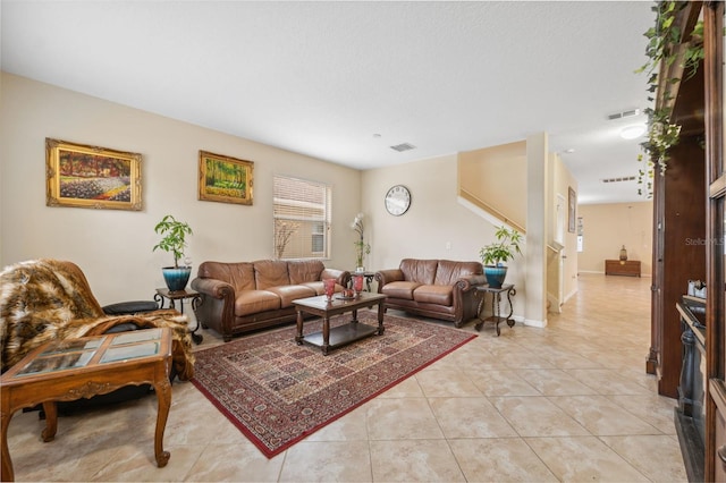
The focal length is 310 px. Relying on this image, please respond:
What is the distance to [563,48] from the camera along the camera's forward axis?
236cm

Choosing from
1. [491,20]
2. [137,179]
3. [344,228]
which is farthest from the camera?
[344,228]

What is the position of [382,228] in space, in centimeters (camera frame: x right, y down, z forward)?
(40, -26, 616)

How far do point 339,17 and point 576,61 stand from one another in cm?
198

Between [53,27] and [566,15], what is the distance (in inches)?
140

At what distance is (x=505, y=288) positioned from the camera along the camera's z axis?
4.12 metres

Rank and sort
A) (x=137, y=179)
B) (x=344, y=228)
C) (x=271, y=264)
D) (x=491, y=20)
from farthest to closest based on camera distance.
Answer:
(x=344, y=228) > (x=271, y=264) > (x=137, y=179) > (x=491, y=20)

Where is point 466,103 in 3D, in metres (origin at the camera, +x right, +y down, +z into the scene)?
(1.13, -1.51, 3.35)

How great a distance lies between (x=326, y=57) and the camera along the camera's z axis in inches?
99.0

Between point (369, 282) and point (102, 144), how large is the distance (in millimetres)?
3970

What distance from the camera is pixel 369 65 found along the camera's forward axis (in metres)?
2.63

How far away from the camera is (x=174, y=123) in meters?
3.84

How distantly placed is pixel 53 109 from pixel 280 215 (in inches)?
110

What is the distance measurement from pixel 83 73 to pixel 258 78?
1.57m

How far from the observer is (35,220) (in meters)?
2.94

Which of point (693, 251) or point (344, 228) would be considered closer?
point (693, 251)

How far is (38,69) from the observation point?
2.74m

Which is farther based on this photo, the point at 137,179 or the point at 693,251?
the point at 137,179

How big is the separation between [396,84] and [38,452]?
3635 millimetres

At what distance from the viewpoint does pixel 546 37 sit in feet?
7.39

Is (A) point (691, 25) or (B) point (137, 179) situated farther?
(B) point (137, 179)

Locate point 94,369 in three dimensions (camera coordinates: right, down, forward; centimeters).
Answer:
(-126, 60, 144)

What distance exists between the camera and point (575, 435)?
1845mm
